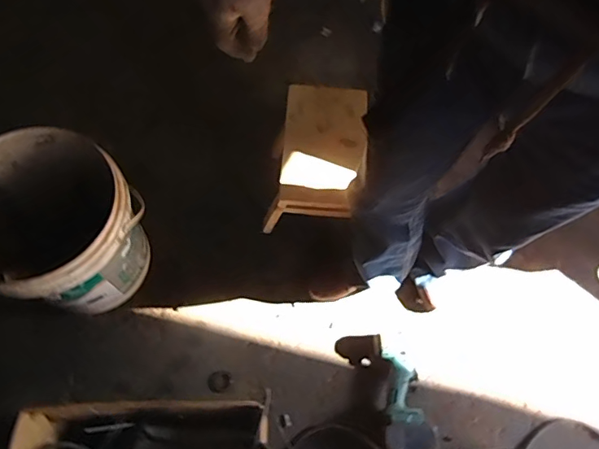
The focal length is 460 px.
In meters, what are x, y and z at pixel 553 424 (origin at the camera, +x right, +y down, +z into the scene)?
(0.561, 0.441, 1.029)

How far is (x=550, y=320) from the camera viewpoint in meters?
1.126

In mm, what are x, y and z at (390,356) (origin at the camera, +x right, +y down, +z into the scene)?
(199, 291, 1021)

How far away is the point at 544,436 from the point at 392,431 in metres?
0.361

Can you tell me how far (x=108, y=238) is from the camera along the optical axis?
795 millimetres

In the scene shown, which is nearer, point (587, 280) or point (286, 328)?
point (286, 328)

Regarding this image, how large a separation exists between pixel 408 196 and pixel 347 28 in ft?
2.755

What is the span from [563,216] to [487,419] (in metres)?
0.606

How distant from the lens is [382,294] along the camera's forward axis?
3.527 ft

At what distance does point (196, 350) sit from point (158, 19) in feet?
2.578

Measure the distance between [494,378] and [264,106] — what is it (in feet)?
2.994

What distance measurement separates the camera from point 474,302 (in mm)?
1106

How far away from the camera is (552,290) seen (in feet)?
3.738

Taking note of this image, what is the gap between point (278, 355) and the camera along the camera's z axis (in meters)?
1.046

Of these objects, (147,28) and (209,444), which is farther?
(147,28)

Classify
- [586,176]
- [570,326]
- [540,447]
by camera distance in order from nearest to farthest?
[586,176], [540,447], [570,326]

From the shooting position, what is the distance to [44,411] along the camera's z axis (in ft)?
2.444

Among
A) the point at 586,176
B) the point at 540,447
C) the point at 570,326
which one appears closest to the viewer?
the point at 586,176

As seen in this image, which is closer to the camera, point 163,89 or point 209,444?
point 209,444

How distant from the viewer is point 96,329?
104.3 centimetres

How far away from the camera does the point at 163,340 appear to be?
102.3 centimetres

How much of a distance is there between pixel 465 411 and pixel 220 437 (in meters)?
0.551

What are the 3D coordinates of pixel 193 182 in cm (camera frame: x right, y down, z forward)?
(-29.0, -11.5, 125.4)
